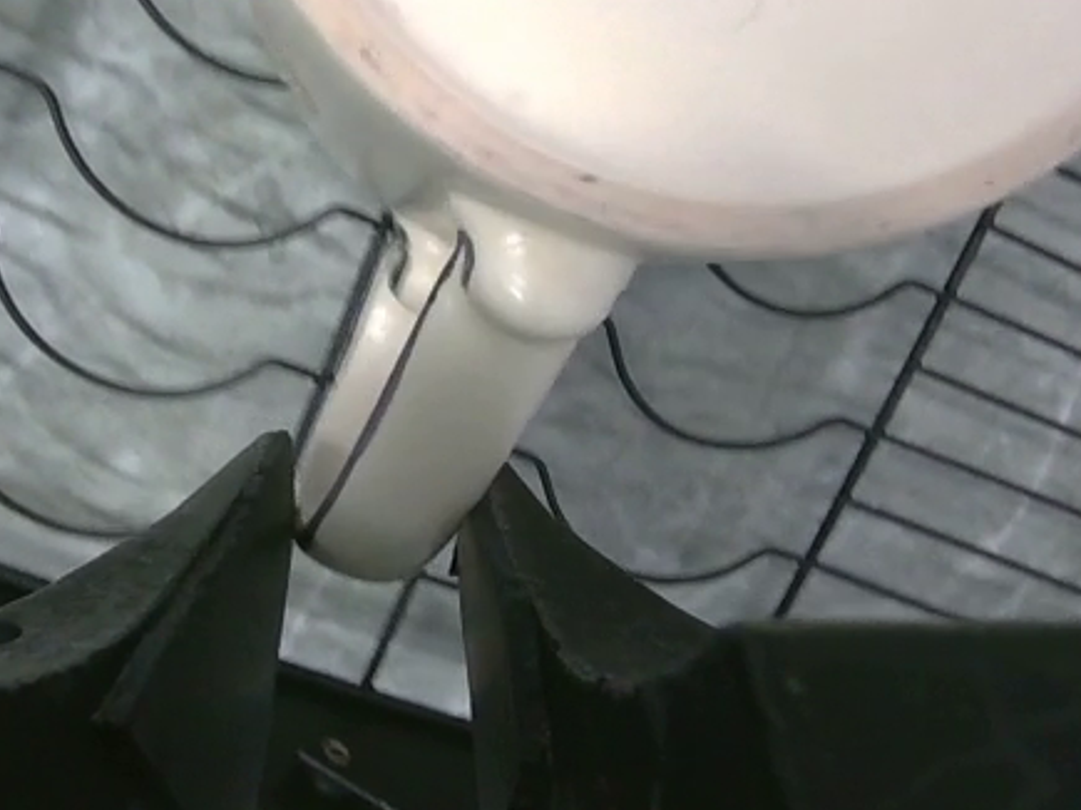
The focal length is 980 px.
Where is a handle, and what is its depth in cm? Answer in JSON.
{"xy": [483, 301], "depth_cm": 9.3}
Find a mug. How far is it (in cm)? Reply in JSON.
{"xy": [617, 6], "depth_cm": 8.2}
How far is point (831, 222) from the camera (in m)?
0.09
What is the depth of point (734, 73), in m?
0.08
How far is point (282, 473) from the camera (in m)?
0.13
